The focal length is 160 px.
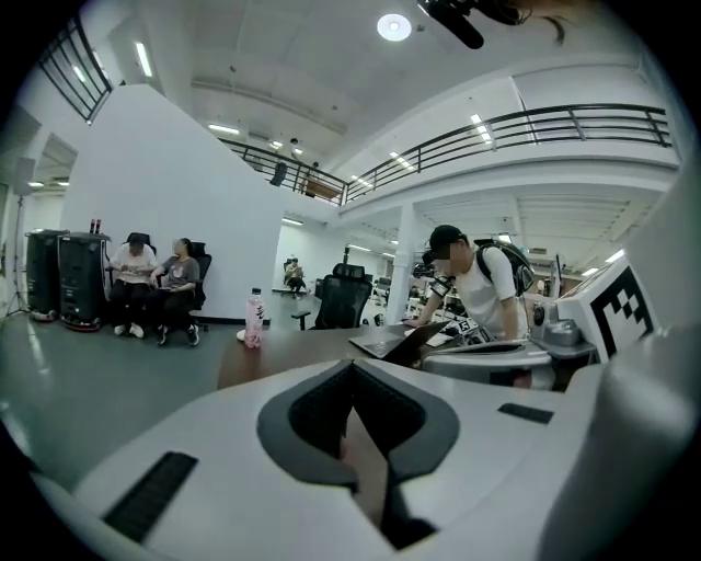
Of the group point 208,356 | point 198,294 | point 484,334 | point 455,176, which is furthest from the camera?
point 455,176

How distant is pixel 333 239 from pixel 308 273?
59.07 inches

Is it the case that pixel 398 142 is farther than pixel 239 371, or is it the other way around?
pixel 398 142

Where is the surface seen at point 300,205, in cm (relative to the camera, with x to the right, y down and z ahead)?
(-124.7, -186.7, 380.9)

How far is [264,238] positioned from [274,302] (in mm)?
2056

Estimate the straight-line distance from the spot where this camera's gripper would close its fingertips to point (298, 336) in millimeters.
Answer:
674

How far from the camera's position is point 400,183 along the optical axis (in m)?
2.58

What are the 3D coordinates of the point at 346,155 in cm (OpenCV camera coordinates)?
(-13.9, -412.9, 467.3)

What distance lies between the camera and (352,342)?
0.74m

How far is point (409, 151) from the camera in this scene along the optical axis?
2686mm

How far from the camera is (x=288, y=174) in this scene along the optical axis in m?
3.84

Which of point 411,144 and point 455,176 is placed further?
point 411,144

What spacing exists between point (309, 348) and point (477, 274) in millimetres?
924

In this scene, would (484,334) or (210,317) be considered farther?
(210,317)

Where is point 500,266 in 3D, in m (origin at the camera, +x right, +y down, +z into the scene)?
(0.749, -0.069, 0.664)

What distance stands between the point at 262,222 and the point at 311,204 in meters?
2.09

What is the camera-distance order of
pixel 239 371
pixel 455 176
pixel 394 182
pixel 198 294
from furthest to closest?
pixel 394 182 → pixel 455 176 → pixel 198 294 → pixel 239 371

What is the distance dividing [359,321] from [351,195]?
4.34 m

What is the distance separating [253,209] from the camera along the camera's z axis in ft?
6.87

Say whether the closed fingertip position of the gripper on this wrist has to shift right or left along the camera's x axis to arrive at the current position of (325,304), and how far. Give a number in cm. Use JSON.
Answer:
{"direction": "left", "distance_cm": 26.4}

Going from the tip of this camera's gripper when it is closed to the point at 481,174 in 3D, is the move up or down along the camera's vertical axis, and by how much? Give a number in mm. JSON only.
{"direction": "up", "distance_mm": 1435}

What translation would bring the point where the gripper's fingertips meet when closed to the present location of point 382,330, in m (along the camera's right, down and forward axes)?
(0.186, 0.251, 0.863)

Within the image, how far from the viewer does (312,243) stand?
527.0 cm

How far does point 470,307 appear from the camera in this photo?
0.87m

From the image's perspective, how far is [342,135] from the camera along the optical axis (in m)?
4.64

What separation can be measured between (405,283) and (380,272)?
447.6 cm

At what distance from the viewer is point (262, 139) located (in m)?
4.42
